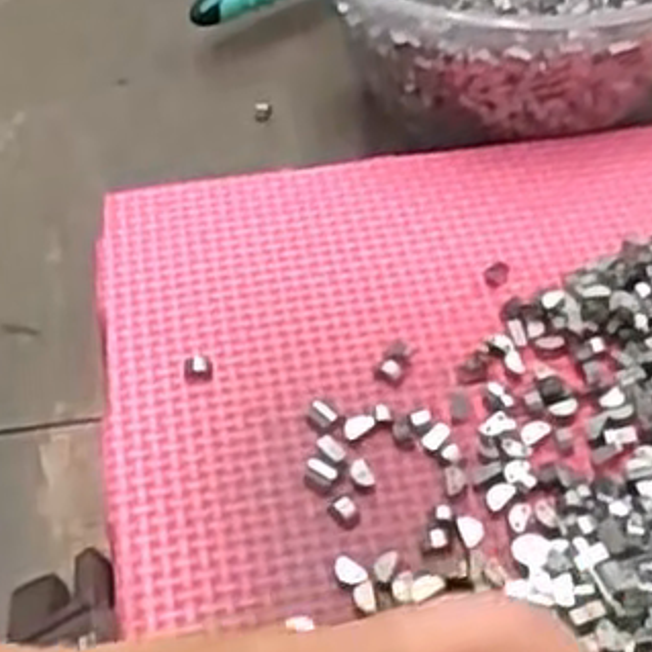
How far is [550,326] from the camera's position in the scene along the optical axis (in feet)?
0.975

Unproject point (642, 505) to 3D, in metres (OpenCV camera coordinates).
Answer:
(0.060, 0.034, 0.260)

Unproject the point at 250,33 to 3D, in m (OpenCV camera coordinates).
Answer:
(-0.024, -0.093, 0.421)

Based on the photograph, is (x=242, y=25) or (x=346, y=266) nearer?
(x=346, y=266)

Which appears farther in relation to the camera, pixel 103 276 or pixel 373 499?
pixel 103 276

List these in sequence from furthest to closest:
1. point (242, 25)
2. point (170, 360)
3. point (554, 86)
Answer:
point (242, 25)
point (554, 86)
point (170, 360)

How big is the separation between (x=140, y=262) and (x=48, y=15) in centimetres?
15.2

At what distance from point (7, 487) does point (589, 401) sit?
127mm

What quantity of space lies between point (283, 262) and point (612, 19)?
10.1cm

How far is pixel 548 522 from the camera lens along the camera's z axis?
26.2cm

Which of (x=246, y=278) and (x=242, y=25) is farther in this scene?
(x=242, y=25)

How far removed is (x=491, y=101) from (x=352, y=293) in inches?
2.85

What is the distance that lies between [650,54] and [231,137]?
12.3cm

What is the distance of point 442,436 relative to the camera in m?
0.278

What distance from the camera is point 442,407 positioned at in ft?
0.933

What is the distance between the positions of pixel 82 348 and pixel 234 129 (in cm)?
9.8

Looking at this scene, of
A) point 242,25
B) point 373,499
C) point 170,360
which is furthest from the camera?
point 242,25

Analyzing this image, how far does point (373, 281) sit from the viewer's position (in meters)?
0.314

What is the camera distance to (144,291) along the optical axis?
0.316 m

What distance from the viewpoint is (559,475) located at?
271mm

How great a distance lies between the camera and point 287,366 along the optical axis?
296 mm

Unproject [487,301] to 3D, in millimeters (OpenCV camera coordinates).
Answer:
(37, -6, 307)

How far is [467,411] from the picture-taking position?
0.284 metres
